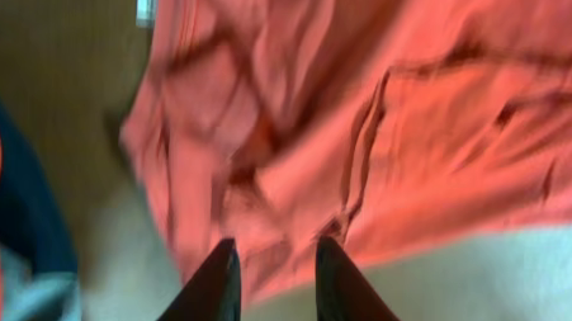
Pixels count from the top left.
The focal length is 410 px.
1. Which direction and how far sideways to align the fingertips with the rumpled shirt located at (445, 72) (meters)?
Something like 0.095 m right.
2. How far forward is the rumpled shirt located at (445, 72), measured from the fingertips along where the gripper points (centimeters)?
Close to 15.0 cm.
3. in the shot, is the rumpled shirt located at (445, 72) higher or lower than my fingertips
In the shot, the rumpled shirt located at (445, 72) appears higher than the fingertips.
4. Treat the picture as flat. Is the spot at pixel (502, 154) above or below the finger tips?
The spot at pixel (502, 154) appears above the finger tips in the picture.
